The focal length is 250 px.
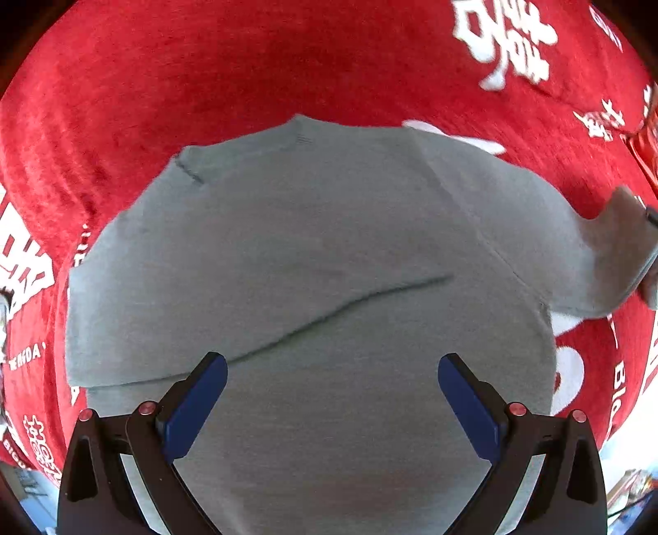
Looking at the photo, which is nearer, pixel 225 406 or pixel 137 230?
pixel 225 406

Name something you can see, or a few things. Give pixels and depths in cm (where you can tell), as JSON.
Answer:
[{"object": "red blanket", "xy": [206, 74]}, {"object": "grey sweater", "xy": [313, 264], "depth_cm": 16.8}]

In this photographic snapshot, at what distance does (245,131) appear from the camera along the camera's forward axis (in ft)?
0.761

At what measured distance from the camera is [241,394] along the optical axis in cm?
14.4

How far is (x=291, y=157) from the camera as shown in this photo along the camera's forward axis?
0.210 m

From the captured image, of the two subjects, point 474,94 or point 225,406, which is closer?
point 225,406

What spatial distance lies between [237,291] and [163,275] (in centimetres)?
7.7

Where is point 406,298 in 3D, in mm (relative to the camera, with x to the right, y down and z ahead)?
(52, 13, 168)

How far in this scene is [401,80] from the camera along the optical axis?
254 millimetres

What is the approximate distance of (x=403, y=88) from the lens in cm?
25.1

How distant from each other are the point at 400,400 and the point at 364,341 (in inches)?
1.83

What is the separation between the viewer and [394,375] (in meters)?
0.151

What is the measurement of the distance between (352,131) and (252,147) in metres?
0.098

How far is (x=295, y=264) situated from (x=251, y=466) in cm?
14.2

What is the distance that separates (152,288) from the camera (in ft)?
0.567

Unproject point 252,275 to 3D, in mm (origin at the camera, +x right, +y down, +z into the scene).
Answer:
(-53, -3, 167)

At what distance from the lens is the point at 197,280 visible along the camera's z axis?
170 millimetres
